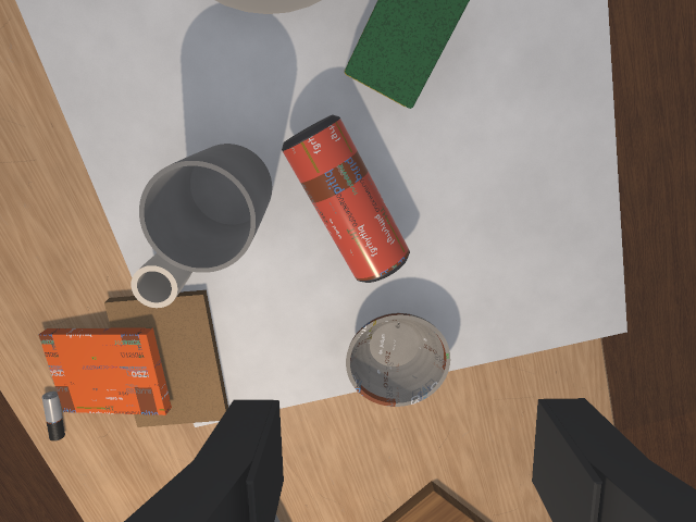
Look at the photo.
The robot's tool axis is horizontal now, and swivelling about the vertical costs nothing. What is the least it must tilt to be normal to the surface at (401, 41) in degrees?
approximately 90°
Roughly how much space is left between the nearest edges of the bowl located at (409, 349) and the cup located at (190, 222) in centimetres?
approximately 13.0 cm
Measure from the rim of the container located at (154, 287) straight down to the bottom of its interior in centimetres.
approximately 5.2 cm
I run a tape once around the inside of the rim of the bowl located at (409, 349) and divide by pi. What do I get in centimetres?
approximately 8.8 cm
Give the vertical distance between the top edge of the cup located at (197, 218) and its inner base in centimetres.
approximately 10.5 cm
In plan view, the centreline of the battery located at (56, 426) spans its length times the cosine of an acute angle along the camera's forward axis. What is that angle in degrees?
approximately 7°
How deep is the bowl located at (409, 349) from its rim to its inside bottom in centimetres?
approximately 3.2 cm
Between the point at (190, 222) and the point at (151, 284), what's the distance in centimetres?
approximately 7.2 cm
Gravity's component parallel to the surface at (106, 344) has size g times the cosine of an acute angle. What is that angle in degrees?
approximately 80°
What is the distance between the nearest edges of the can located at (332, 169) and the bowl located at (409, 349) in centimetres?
approximately 3.8 cm
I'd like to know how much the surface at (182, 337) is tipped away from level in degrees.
approximately 0°
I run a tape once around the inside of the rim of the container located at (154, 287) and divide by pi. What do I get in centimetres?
approximately 2.8 cm
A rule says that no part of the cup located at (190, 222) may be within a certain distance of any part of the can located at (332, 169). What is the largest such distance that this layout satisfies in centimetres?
approximately 2.2 cm
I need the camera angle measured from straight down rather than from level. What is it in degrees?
approximately 20°
